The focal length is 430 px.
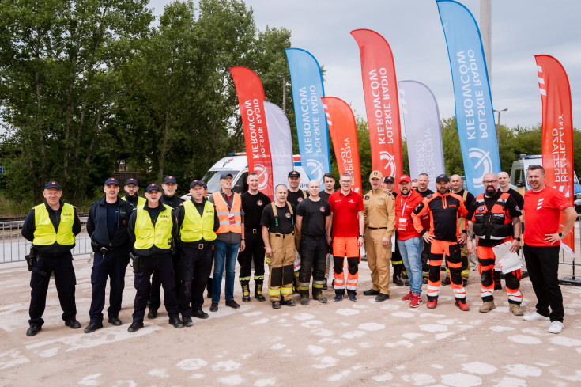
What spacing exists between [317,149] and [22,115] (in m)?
17.6

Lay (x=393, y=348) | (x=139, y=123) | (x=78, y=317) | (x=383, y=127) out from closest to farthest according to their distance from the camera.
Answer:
(x=393, y=348)
(x=78, y=317)
(x=383, y=127)
(x=139, y=123)

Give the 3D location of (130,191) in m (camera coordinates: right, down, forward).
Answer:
(-2.17, -0.03, 5.82)

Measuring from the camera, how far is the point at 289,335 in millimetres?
5059

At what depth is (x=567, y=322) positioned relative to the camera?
533cm

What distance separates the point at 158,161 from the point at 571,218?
2648 cm

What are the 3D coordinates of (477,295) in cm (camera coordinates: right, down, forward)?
(295, 161, 678)

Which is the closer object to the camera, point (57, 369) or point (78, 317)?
point (57, 369)

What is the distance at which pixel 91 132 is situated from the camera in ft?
77.5

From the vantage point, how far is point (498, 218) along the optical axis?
19.0 ft

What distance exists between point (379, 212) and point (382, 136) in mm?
2409

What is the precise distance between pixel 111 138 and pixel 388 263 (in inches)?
847

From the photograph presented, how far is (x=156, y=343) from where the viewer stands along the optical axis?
4840 millimetres

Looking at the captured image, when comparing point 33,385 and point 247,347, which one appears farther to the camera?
point 247,347

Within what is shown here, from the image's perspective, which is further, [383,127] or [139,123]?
[139,123]

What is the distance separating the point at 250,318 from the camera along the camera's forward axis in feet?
19.0

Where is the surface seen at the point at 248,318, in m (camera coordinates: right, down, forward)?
(-0.56, 1.68, 5.78)

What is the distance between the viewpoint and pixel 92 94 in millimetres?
22141

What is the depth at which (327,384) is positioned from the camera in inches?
148

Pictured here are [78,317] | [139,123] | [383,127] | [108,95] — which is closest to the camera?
[78,317]

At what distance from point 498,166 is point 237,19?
1025 inches

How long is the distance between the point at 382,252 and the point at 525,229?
2003 mm

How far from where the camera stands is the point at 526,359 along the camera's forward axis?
4.18 metres
